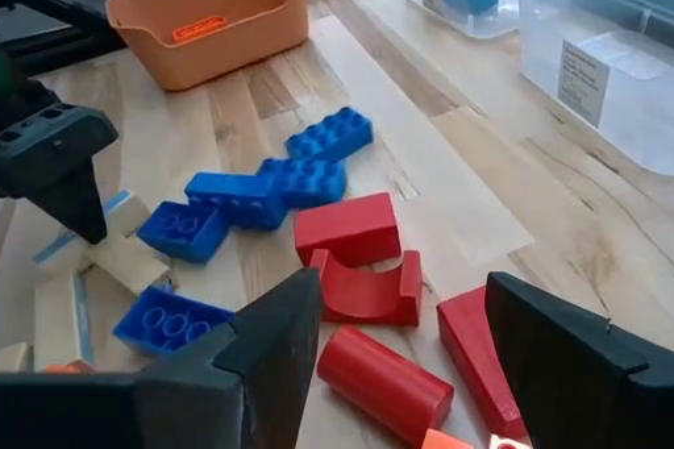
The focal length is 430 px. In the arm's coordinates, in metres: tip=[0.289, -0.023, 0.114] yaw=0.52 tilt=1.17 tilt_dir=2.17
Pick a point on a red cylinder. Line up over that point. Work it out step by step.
Red cylinder: pixel (386, 385)
Where the gripper would land: (438, 429)
Offset right in the image: about -0.020 m
Offset up in the image: about 0.019 m
Image right, in the arm's axes = (cos(yaw), sin(yaw)) = (cos(0.52), sin(0.52)) = (0.868, 0.497)
Image up, in the arm's axes = (-sin(yaw), cos(yaw)) = (-0.497, 0.868)
Move = offset right * image right + offset up * image up = -0.020 * (0.868, 0.497) + 0.019 * (-0.497, 0.868) = (-0.027, 0.007) m
Goal = tip + move = (0.289, -0.023) + (-0.027, 0.007) = (0.262, -0.016) m
Distance to move = sqrt((-0.027)^2 + 0.007^2) = 0.028 m
Lined up to begin with (within 0.02 m)? 0.028 >= 0.02, so no
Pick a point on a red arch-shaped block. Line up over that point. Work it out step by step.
Red arch-shaped block: pixel (369, 298)
Where the gripper would land: (438, 429)
Offset right in the image: about -0.032 m
Offset up in the image: about 0.076 m
Image right, in the arm's axes = (cos(yaw), sin(yaw)) = (cos(0.52), sin(0.52)) = (0.868, 0.497)
Image up, in the arm's axes = (-sin(yaw), cos(yaw)) = (-0.497, 0.868)
Move = offset right * image right + offset up * image up = -0.032 * (0.868, 0.497) + 0.076 * (-0.497, 0.868) = (-0.066, 0.050) m
Goal = tip + move = (0.289, -0.023) + (-0.066, 0.050) = (0.223, 0.027) m
Distance to move = sqrt((-0.066)^2 + 0.050^2) = 0.083 m
Lined up to begin with (within 0.02 m)? 0.083 >= 0.02, so no
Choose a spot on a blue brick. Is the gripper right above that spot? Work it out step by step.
Blue brick: pixel (333, 138)
Where the gripper would land: (438, 429)
Offset right in the image: about -0.058 m
Offset up in the image: about 0.216 m
Image right, in the arm's axes = (cos(yaw), sin(yaw)) = (cos(0.52), sin(0.52)) = (0.868, 0.497)
Image up, in the arm's axes = (-sin(yaw), cos(yaw)) = (-0.497, 0.868)
Move = offset right * image right + offset up * image up = -0.058 * (0.868, 0.497) + 0.216 * (-0.497, 0.868) = (-0.158, 0.159) m
Goal = tip + move = (0.289, -0.023) + (-0.158, 0.159) = (0.131, 0.136) m
Distance to move = sqrt((-0.158)^2 + 0.159^2) = 0.224 m
Lined up (within 0.02 m)? 0.224 >= 0.02, so no
